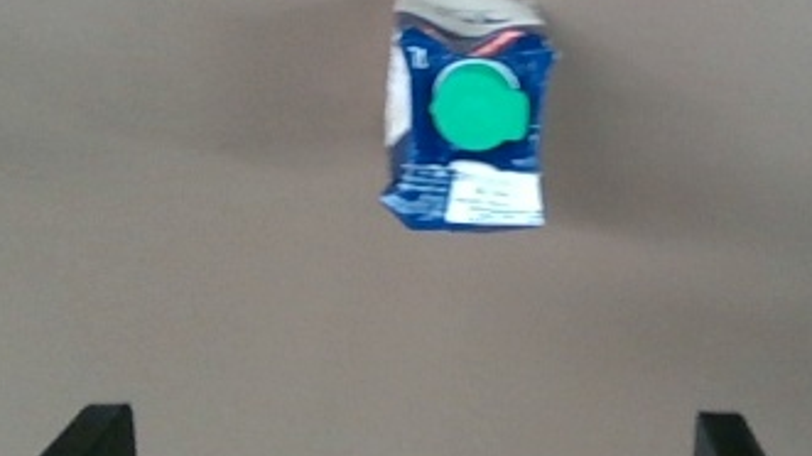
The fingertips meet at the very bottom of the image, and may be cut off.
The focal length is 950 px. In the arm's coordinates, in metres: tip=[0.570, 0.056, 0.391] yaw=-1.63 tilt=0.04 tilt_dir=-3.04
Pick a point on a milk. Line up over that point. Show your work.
Milk: pixel (467, 140)
Going straight down, the gripper lands at: (449, 169)
Offset right in the picture ≈ 0.006 m
Offset up in the picture ≈ 0.011 m
Picture right, in the arm's axes = (cos(yaw), sin(yaw)) = (cos(-1.63), sin(-1.63)) = (-0.059, -0.998)
Picture up, in the arm's axes = (-sin(yaw), cos(yaw)) = (0.998, -0.059)
Move = offset right × picture right + offset up × picture up = 0.006 × (-0.059, -0.998) + 0.011 × (0.998, -0.059) = (0.011, -0.007) m
New position = tip + move = (0.570, 0.056) + (0.011, -0.007) = (0.581, 0.049) m
Distance to move = √(0.011² + (-0.007)²) = 0.013 m
Lined up to begin with (within 0.02 m)? 0.013 < 0.02, so yes
